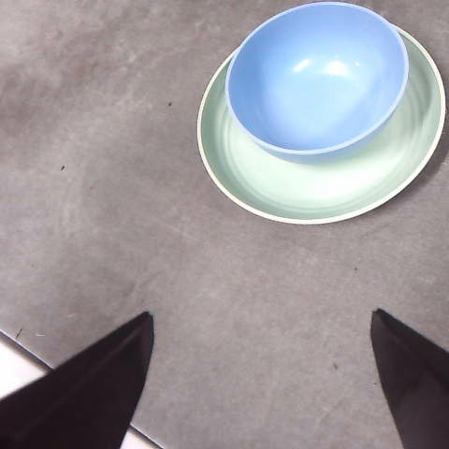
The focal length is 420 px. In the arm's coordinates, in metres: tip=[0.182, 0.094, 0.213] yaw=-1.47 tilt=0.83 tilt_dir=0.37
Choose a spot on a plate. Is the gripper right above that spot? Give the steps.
Plate: at (329, 187)
Spot straight below the gripper: (337, 378)
Gap right in the image ≈ 0.005 m
Gap up in the image ≈ 0.144 m
Image right, in the arm's axes = (cos(yaw), sin(yaw)) = (cos(-1.47), sin(-1.47)) = (0.101, -0.995)
Image up, in the arm's axes = (-sin(yaw), cos(yaw)) = (0.995, 0.101)
Move = gap right × image right + gap up × image up = 0.005 × (0.101, -0.995) + 0.144 × (0.995, 0.101) = (0.144, 0.010) m
Goal = tip + move = (0.182, 0.094) + (0.144, 0.010) = (0.326, 0.104) m
Length of the move = √(0.144² + 0.010²) = 0.144 m
Lined up (within 0.02 m)? 0.144 ≥ 0.02, so no
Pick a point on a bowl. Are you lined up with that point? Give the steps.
Bowl: at (315, 76)
Spot straight below the gripper: (337, 378)
Gap right in the image ≈ -0.002 m
Gap up in the image ≈ 0.260 m
Image right, in the arm's axes = (cos(yaw), sin(yaw)) = (cos(-1.47), sin(-1.47)) = (0.101, -0.995)
Image up, in the arm's axes = (-sin(yaw), cos(yaw)) = (0.995, 0.101)
Move = gap right × image right + gap up × image up = -0.002 × (0.101, -0.995) + 0.260 × (0.995, 0.101) = (0.258, 0.028) m
Goal = tip + move = (0.182, 0.094) + (0.258, 0.028) = (0.440, 0.122) m
Length of the move = √(0.258² + 0.028²) = 0.260 m
Lined up (within 0.02 m)? 0.260 ≥ 0.02, so no
